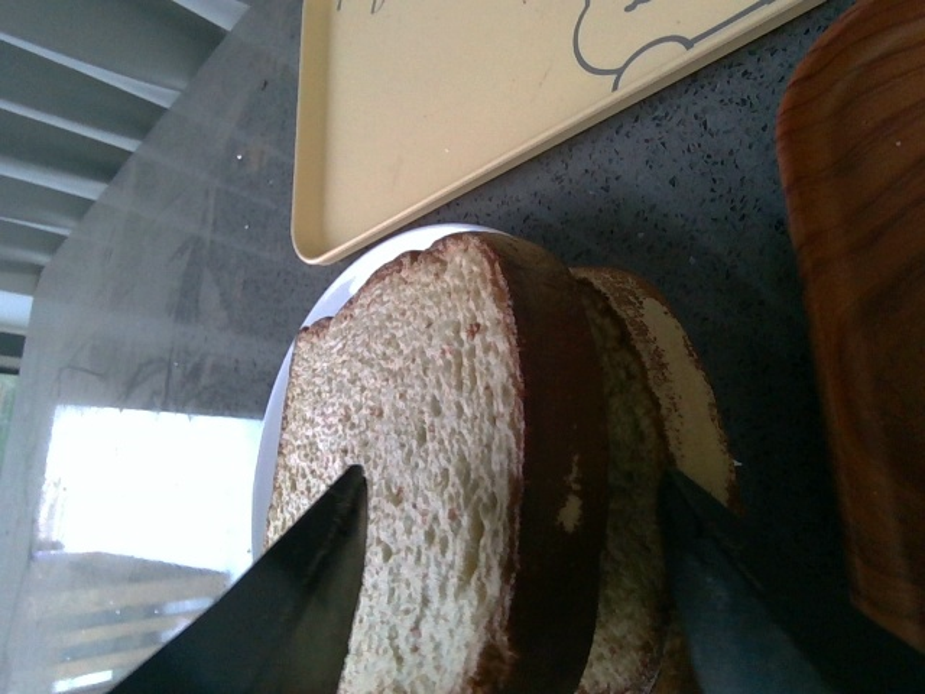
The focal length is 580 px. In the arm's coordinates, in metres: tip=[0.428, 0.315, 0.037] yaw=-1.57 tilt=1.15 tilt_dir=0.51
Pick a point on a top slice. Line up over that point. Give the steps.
Top slice: pixel (419, 463)
Where the gripper would land: (508, 483)
Error right in the image ~ -0.022 m
Error up in the image ~ 0.006 m
Image right, in the arm's axes = (cos(yaw), sin(yaw)) = (cos(-1.57), sin(-1.57)) = (0.001, -1.000)
Image up, in the arm's axes = (-sin(yaw), cos(yaw)) = (1.000, 0.001)
Move = error right * image right + error up * image up = -0.022 * (0.001, -1.000) + 0.006 * (1.000, 0.001) = (0.006, 0.022) m
Goal = tip + move = (0.428, 0.315) + (0.006, 0.022) = (0.434, 0.337) m
Distance to move = sqrt(0.006**2 + 0.022**2) = 0.023 m
Lined up already (within 0.02 m)? 0.023 >= 0.02, so no
